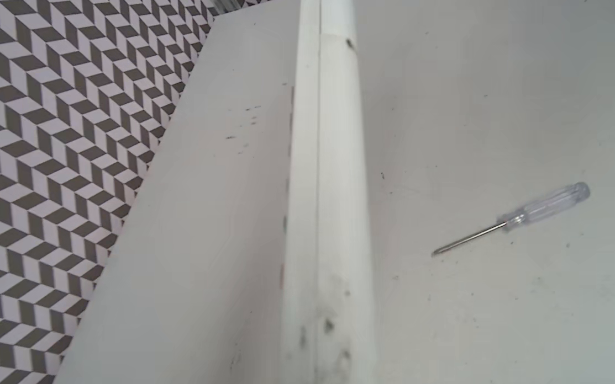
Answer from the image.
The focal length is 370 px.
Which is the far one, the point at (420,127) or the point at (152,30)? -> The point at (152,30).
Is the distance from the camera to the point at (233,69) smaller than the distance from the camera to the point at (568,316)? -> No.
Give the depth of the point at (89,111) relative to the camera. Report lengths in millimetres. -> 580mm.
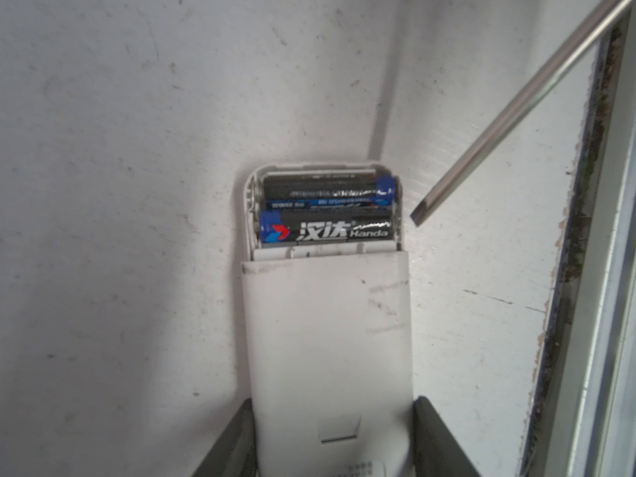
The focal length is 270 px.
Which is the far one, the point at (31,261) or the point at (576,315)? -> The point at (576,315).
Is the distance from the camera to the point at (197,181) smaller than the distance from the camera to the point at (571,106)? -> Yes.
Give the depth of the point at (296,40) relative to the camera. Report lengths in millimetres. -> 103mm.
